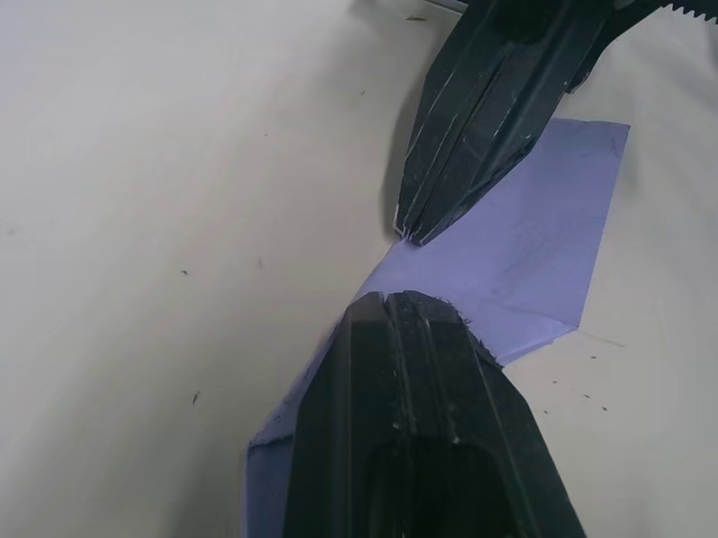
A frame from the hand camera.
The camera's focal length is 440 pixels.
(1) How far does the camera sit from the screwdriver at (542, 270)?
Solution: There isn't a screwdriver in this view.
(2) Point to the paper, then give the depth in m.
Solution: (527, 223), 0.108 m
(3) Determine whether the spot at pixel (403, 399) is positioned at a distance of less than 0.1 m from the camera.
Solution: Yes.
